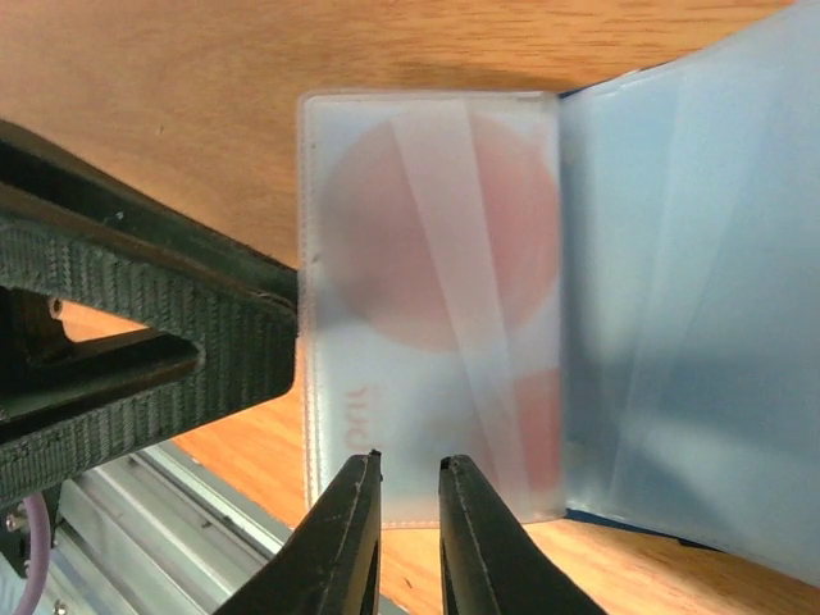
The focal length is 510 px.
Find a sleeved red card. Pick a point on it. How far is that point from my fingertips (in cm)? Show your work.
Where the fingertips would meet: at (409, 482), depth ≈ 9.5 cm
Sleeved red card: at (436, 244), depth ≈ 11.0 cm
Forward = object depth - fingertip depth = 11.0 - 9.5 = 1.5 cm
Right of the fingertips ≈ 0.6 cm
Down from the fingertips ≈ -4.7 cm
Straight-line distance = √(forward² + right² + down²) = √(1.5² + 0.6² + (-4.7)²) = 5.0 cm
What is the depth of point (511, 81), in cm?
13.0
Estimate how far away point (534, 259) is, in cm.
11.3
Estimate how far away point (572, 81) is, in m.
0.122
